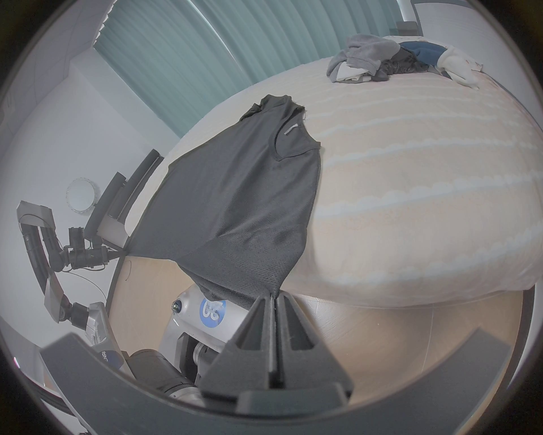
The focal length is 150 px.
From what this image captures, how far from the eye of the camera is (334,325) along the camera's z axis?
1.243 feet

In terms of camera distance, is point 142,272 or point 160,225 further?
point 142,272

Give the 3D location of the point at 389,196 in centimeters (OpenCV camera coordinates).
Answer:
(11.9, -2.1, 12.1)

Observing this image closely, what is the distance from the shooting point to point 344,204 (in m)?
0.143

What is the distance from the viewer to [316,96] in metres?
0.308

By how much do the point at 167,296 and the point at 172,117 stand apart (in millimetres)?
2498

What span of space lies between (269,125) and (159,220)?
1.256ft

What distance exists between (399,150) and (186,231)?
365 millimetres

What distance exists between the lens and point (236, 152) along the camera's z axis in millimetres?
299

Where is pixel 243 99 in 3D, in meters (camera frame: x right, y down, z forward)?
(-0.162, -0.702, 0.720)

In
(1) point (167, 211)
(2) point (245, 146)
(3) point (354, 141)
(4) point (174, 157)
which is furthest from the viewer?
(4) point (174, 157)

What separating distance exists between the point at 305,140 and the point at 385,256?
200 mm

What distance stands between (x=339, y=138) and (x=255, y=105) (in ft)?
1.190

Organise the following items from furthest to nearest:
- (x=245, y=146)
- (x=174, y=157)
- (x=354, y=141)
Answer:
1. (x=174, y=157)
2. (x=245, y=146)
3. (x=354, y=141)

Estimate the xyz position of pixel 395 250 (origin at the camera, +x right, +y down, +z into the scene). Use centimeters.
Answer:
(10.9, 2.9, 10.3)

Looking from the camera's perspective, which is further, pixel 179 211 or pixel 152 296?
pixel 152 296

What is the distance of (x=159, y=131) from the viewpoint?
5.950 ft

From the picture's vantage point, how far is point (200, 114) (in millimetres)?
1726

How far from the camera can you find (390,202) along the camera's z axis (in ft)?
0.389

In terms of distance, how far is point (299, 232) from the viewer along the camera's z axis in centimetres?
14.8

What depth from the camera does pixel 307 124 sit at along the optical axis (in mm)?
251

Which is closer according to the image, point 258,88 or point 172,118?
point 258,88

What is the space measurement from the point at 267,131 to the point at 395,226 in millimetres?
292
